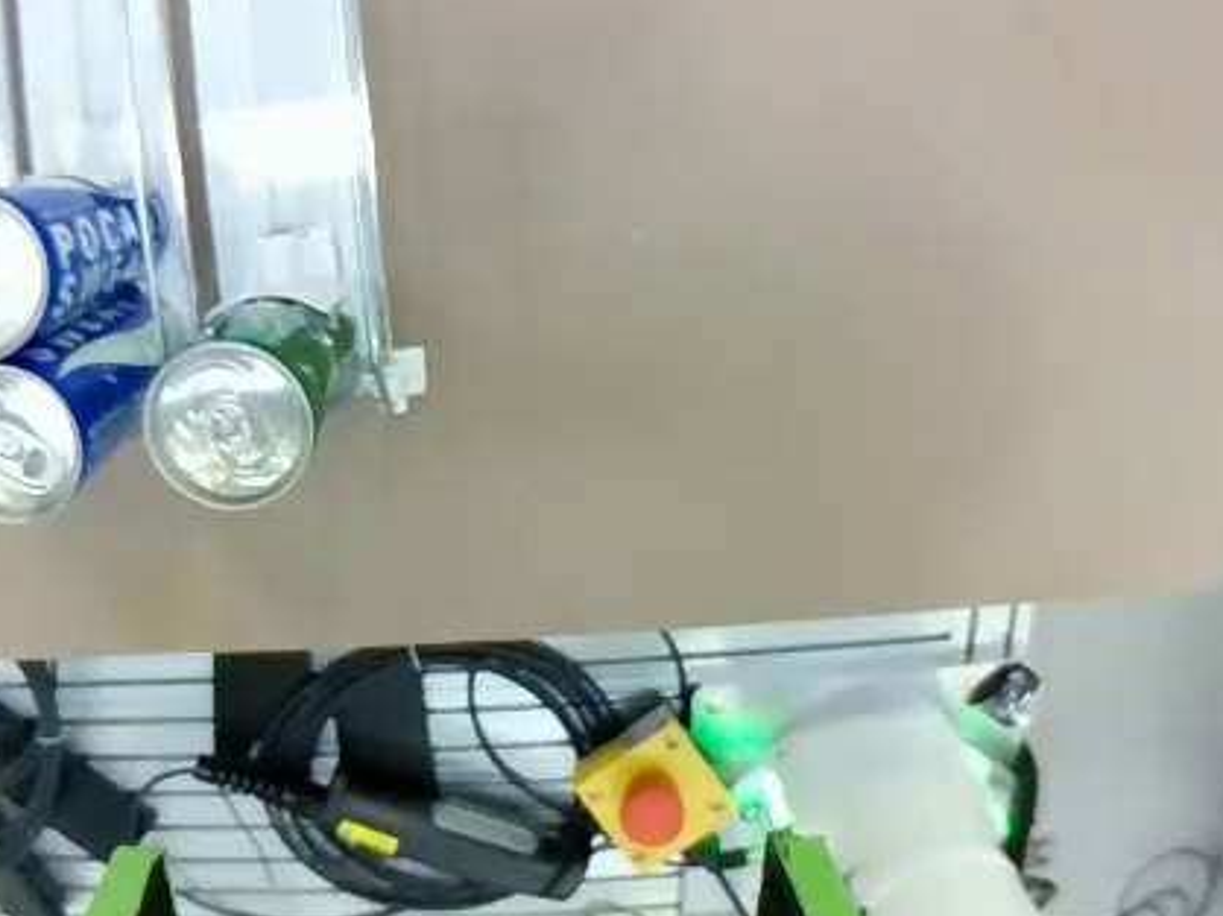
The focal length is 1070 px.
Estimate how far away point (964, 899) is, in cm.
49.1
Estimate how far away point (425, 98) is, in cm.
40.4
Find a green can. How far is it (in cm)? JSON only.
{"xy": [241, 402], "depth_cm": 30.6}
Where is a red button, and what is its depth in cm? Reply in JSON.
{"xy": [650, 803], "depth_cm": 59.0}
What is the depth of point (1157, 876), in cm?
172.8
